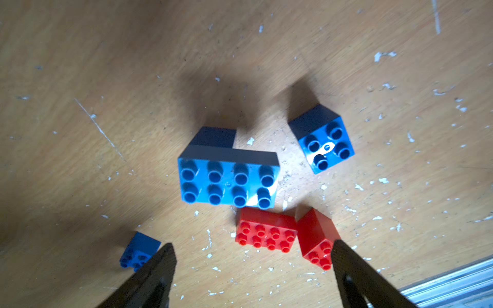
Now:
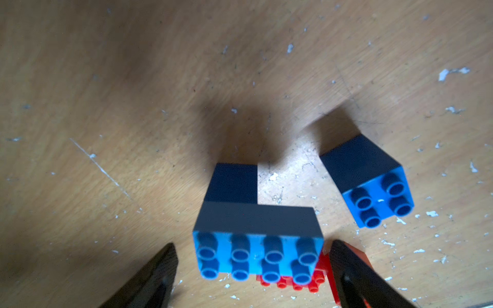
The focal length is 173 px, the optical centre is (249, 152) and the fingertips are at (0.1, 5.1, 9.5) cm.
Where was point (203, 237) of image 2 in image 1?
[186, 164]
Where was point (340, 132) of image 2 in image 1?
[303, 102]
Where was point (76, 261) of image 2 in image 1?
[66, 227]
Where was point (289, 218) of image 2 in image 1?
[256, 155]
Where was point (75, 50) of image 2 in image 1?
[88, 20]
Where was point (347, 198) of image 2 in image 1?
[302, 144]
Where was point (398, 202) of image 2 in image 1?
[340, 147]
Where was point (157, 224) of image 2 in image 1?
[146, 187]
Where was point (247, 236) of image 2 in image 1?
[221, 163]
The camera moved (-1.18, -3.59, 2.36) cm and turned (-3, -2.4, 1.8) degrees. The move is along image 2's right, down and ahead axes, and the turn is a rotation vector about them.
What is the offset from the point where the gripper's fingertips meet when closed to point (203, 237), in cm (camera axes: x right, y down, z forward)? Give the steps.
In image 1: (186, 164)
Lens distortion: small
With the camera's turn undone = (186, 164) rotated by (3, 2.4, -1.8) degrees = (194, 157)
Disparity in y = 157 - 237 = -80 px
Pixels from centre = 157 - 152 = 5 px
Depth = (focal length * move down - pixels from centre * move ahead) / disparity = (173 * (-3.59) - 5 * 2.36) / (-80) = (-621.07 - 11.8) / (-80) = -632.87 / (-80) = 7.9 cm
Right of the camera: about -2.1 cm
Down from the camera: about 3.6 cm
Offset = (right, down, depth) - fingertips = (-2.1, 3.6, 7.9) - (0.1, 5.1, 9.5) = (-2.2, -1.5, -1.6) cm
Would closing now pinch that exact spot? no
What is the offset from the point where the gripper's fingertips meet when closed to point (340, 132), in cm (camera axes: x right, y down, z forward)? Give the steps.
In image 1: (303, 102)
Lens distortion: small
With the camera's turn undone = (303, 102) rotated by (3, 2.4, -1.8) degrees = (310, 89)
Disparity in y = 89 - 132 = -43 px
Pixels from centre = 89 - 152 = -63 px
Depth = (focal length * move down - pixels from centre * move ahead) / disparity = (173 * (-3.59) - (-63) * 2.36) / (-43) = (-621.07 - (-148.68)) / (-43) = -472.39 / (-43) = 11.0 cm
Right of the camera = (x - centre x) * depth / focal length = (340 - 249) * 11.0 / 173 = 5.8 cm
Down from the camera = (y - centre y) * depth / focal length = (132 - 152) * 11.0 / 173 = -1.3 cm
Offset = (right, down, depth) - fingertips = (5.8, -1.3, 11.0) - (0.1, 5.1, 9.5) = (5.7, -6.4, 1.5) cm
Would closing now pinch that exact spot? no
